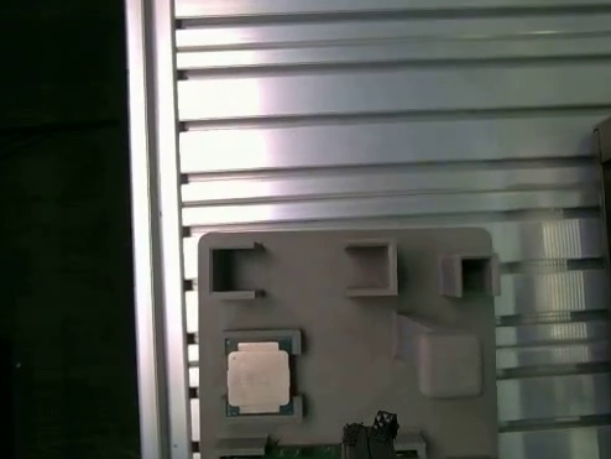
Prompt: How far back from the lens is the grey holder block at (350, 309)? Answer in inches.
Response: 14.1 inches

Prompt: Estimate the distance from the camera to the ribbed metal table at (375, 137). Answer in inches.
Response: 14.7 inches

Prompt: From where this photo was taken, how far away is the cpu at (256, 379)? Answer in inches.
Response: 13.4 inches

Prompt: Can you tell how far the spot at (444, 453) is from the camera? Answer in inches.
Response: 13.6 inches

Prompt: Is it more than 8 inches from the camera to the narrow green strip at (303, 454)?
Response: Yes

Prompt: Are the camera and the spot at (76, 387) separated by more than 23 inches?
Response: Yes

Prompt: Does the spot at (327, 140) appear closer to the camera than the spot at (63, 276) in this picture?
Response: Yes

